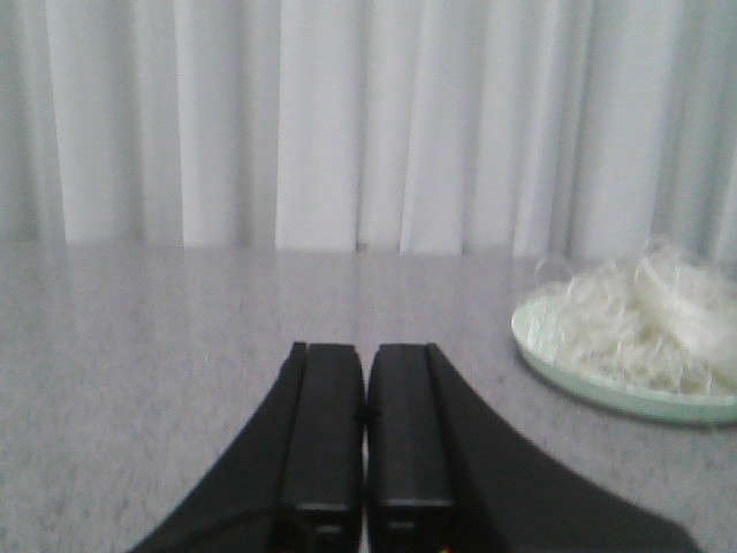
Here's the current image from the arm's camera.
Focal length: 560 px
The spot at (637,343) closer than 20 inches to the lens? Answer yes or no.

Yes.

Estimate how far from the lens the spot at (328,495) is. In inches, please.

Estimated at 2.9 inches.

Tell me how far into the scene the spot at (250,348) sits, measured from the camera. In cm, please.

Depth: 43.3 centimeters.

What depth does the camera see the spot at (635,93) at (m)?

0.680 meters.

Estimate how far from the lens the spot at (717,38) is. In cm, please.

I'd estimate 68.5 centimeters.

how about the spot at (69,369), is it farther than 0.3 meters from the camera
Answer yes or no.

Yes.

